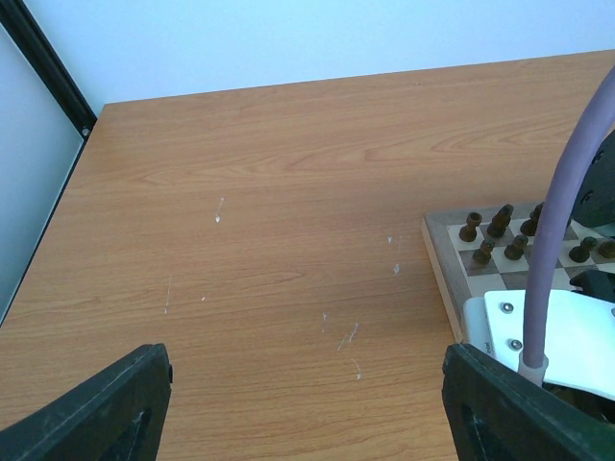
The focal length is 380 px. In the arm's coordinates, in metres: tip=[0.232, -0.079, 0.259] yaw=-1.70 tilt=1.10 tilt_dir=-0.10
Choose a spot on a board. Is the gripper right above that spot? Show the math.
Board: pixel (464, 279)
Going straight down, the gripper lands: below the image
Gap right in the image ≈ 0.137 m
Gap up in the image ≈ 0.155 m
Image right, in the arm's axes = (cos(yaw), sin(yaw)) = (cos(-1.70), sin(-1.70)) = (-0.129, -0.992)
Image up, in the arm's axes = (-sin(yaw), cos(yaw)) = (0.992, -0.129)
Move = gap right * image right + gap up * image up = 0.137 * (-0.129, -0.992) + 0.155 * (0.992, -0.129) = (0.136, -0.156) m
Target = tip + move = (0.232, -0.079) + (0.136, -0.156) = (0.368, -0.235) m
Distance to move = sqrt(0.136^2 + (-0.156)^2) = 0.207 m
Lined up (within 0.02 m)? 0.207 >= 0.02, so no
